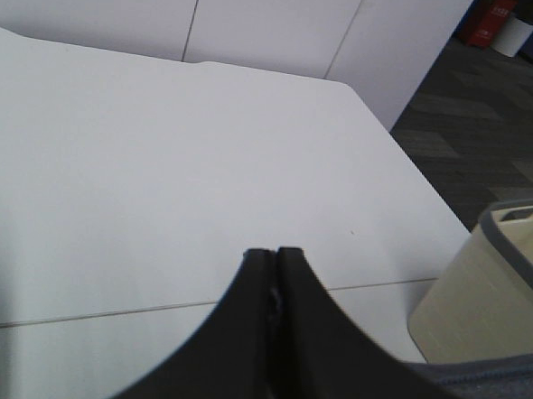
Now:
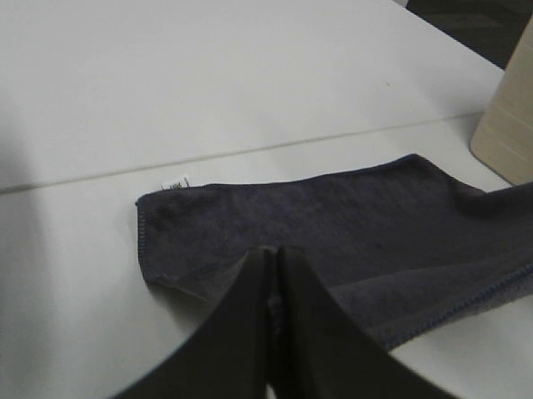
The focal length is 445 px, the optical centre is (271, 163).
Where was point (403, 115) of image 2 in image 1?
[357, 274]
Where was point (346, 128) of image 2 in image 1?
hidden
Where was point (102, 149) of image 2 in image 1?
[80, 287]
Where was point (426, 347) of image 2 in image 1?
out of view
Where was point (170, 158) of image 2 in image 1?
[136, 304]
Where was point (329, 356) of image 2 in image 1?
on the gripper
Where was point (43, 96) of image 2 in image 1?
[42, 217]
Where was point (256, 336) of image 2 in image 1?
on the gripper
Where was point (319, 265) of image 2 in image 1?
out of view
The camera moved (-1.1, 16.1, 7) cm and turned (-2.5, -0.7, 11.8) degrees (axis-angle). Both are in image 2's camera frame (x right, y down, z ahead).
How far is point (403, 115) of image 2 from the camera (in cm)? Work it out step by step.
In image 1: (357, 274)
Lens distortion: small
Without the rotation = (357, 274) rotated by (2.5, 0.7, -11.8) degrees = (381, 234)
Shift in y = 234 - 115 = 119 px
Pixels from centre = 234 - 163 = 71 px
Depth = (focal length * move down - pixels from centre * move ahead) / shift = (445 * 16.1 - 71 * 7) / 119 = (7164.5 - 497) / 119 = 6667.5 / 119 = 56.0 cm
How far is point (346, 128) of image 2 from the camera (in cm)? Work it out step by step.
In image 1: hidden, so can't triangulate
Depth by eye ≈ 51.8 cm
